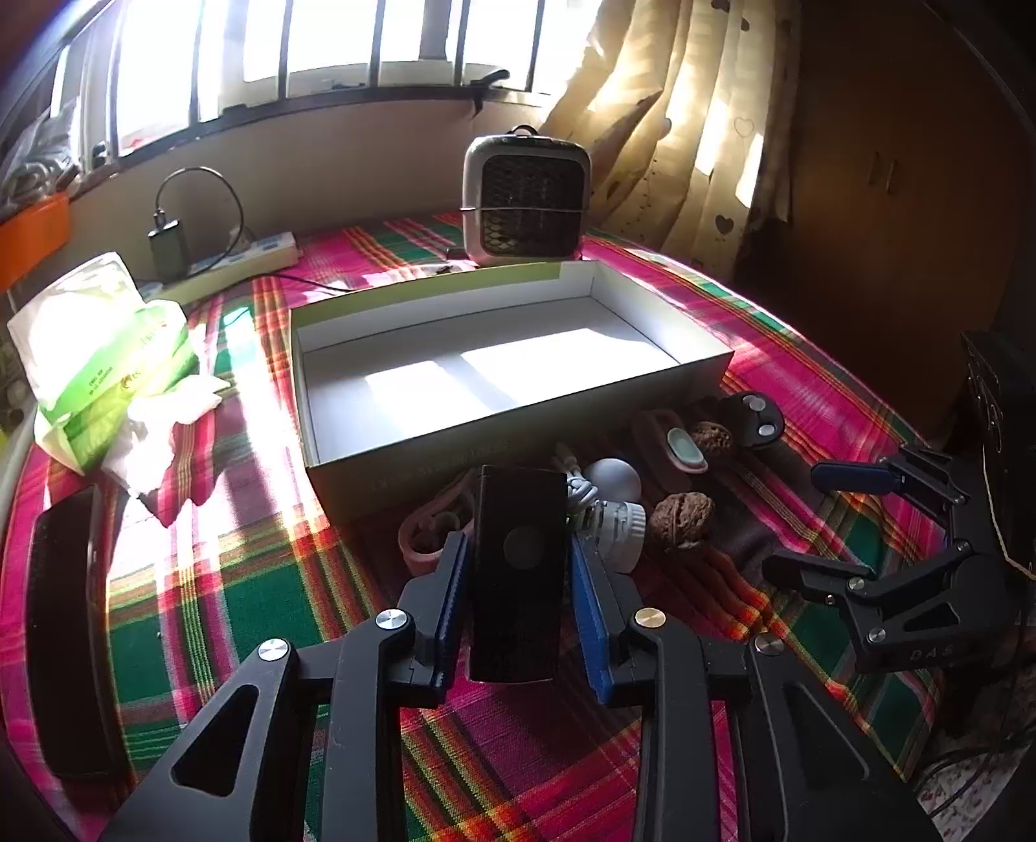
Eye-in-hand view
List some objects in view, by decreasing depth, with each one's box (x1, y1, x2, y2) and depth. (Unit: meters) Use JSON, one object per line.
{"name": "white power strip", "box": [146, 233, 299, 305], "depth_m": 0.340}
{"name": "small electric heater", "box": [461, 126, 591, 266], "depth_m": 0.303}
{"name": "open cardboard box lid", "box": [290, 261, 732, 523], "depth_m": 0.213}
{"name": "white ball", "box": [584, 458, 642, 503], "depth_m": 0.155}

